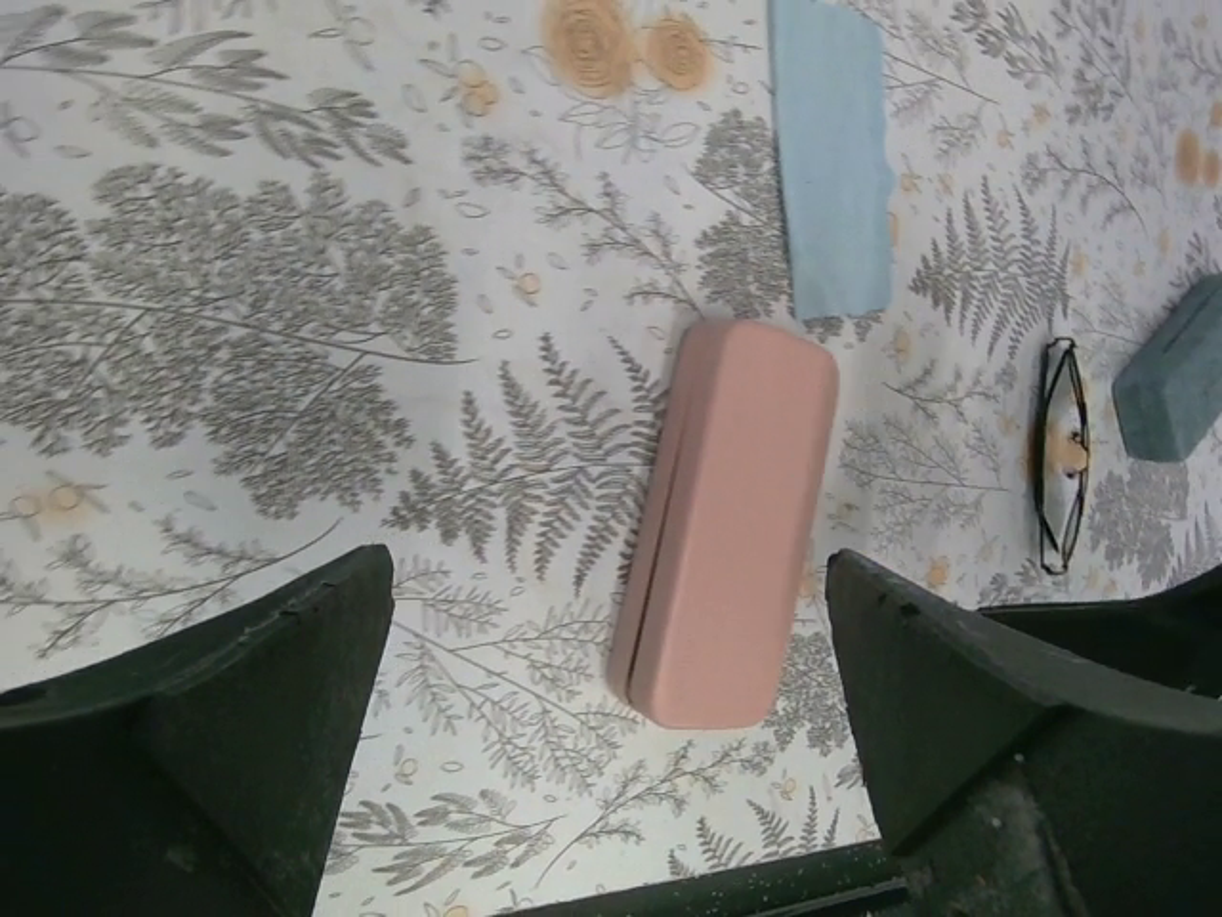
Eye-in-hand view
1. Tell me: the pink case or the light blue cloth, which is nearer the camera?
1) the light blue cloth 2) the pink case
2) the pink case
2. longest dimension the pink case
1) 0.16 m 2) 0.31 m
1) 0.16 m
